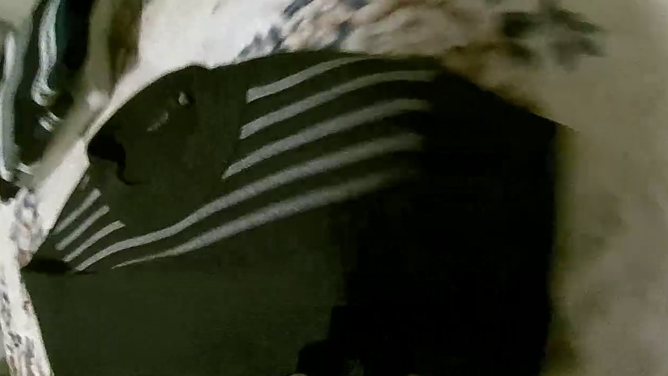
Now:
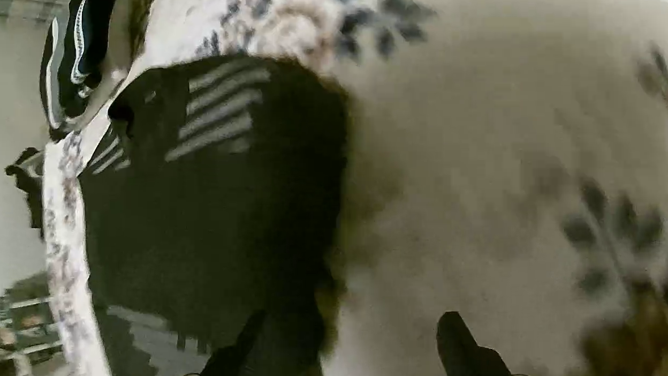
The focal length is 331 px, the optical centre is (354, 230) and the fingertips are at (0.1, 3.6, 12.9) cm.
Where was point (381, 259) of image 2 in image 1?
[611, 302]
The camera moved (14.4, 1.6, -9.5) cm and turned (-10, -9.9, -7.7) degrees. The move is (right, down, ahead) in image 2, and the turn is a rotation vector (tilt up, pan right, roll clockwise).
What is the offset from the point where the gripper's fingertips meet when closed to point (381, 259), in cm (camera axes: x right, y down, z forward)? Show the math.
Same point in image 1: (611, 302)
Lens distortion: too large to triangulate
Depth ≈ 22.4 cm
Right of the camera = (x - centre x) · depth / focal length = (381 - 354) · 22.4 / 331 = 1.8 cm
Down from the camera = (y - centre y) · depth / focal length = (259 - 230) · 22.4 / 331 = 2.0 cm
Offset = (right, down, depth) - fingertips = (1.8, 2.0, 22.4) - (0.1, 3.6, 12.9) = (1.7, -1.6, 9.5) cm
Would the fingertips close on that exact spot? no
